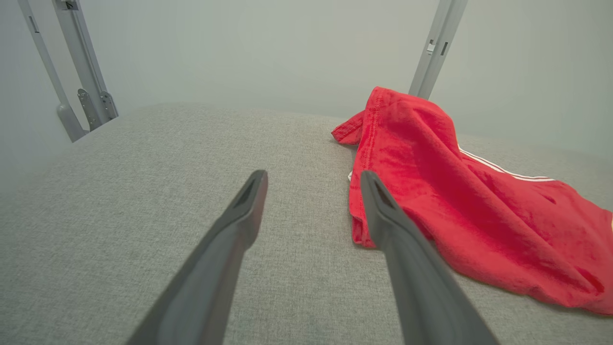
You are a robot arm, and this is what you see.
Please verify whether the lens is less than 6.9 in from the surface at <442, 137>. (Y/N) N.
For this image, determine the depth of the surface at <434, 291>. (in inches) Approx. 2.2 in.
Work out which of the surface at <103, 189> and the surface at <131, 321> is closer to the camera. The surface at <131, 321>.
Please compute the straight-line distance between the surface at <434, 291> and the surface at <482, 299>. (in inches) Approx. 7.3 in.
